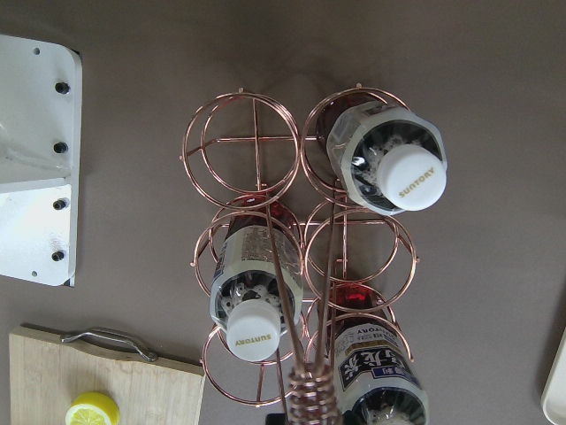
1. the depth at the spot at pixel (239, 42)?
Close to 38.5 centimetres.
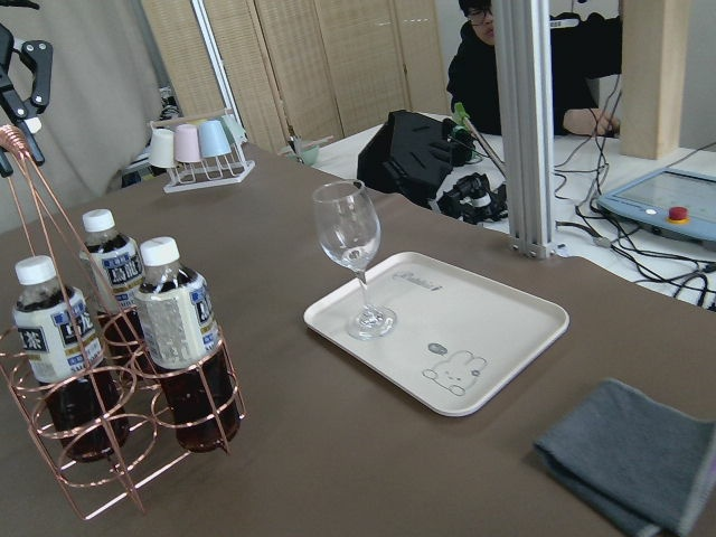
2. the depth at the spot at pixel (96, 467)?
Close to 58.3 centimetres.
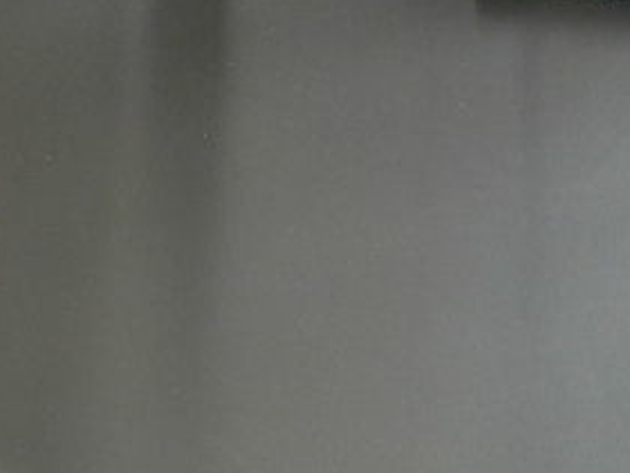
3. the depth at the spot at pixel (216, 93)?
Close to 33.7 centimetres.
